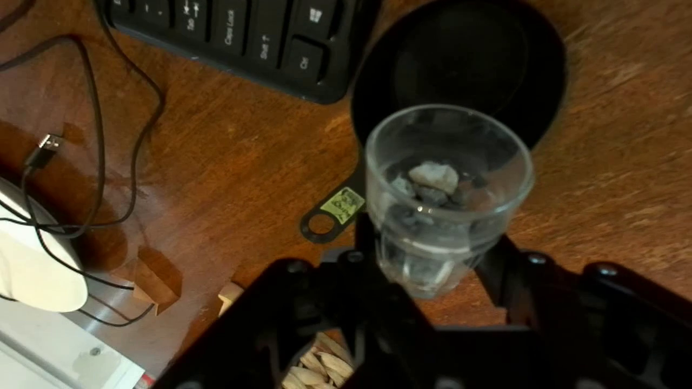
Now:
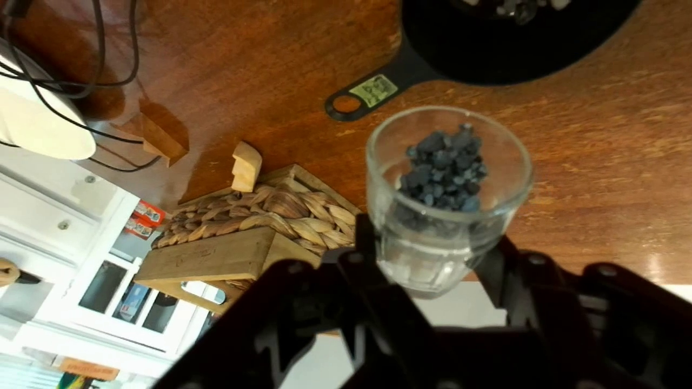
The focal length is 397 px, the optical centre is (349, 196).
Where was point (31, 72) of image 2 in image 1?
[38, 217]
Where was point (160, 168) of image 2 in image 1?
[151, 319]
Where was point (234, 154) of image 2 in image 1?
[221, 295]
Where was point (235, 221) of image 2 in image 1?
hidden
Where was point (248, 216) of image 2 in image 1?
hidden
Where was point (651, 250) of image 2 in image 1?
out of view
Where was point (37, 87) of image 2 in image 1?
[40, 232]
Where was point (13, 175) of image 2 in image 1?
[18, 347]
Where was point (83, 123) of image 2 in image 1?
[79, 268]
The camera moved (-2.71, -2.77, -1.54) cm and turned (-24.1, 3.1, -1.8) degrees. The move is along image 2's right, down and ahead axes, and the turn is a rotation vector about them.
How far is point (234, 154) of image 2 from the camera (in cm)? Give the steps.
Match in image 1: (221, 295)
Lens distortion: small
With the camera's turn undone = (221, 295) rotated by (24.1, -3.1, 1.8) degrees = (198, 121)
Disparity in x = 198 - 234 = -36 px
Pixels from centre = 198 - 349 = -151 px
Depth = (focal length * move right - pixels from centre * move ahead) / disparity = (397 * (-2.71) - (-151) * (-1.54)) / (-36) = (-1075.87 - 232.54) / (-36) = -1308.41 / (-36) = 36.3 cm
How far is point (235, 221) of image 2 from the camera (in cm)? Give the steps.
Match in image 1: hidden, so can't triangulate
Depth by eye: about 40.0 cm
